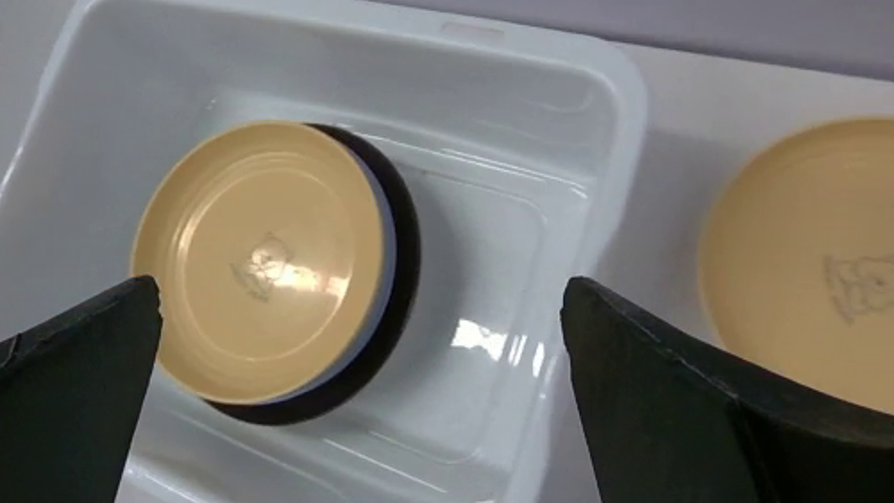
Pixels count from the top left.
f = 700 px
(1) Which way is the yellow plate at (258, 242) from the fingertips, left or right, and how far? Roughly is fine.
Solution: Approximately 87 millimetres left.
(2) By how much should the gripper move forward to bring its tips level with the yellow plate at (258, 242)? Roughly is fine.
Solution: Estimated 222 millimetres.
